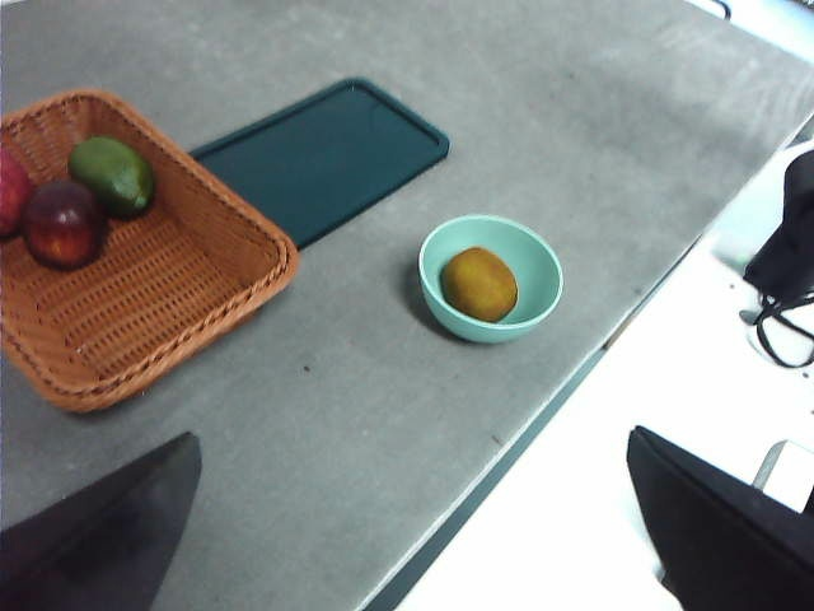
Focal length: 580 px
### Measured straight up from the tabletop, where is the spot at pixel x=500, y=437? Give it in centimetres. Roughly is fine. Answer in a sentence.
It's 0cm up.

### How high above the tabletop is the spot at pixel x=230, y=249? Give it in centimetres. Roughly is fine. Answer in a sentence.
It's 3cm up.

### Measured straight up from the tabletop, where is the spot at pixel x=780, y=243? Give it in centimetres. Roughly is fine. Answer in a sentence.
It's 6cm up.

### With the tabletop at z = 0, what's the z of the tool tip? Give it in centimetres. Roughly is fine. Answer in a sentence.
I'd estimate 29cm.

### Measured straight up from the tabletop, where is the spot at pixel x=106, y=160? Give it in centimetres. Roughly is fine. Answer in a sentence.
It's 6cm up.

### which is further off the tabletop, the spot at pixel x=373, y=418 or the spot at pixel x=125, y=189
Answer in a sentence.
The spot at pixel x=125, y=189 is higher.

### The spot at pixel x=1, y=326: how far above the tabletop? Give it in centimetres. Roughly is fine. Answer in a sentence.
It's 7cm up.

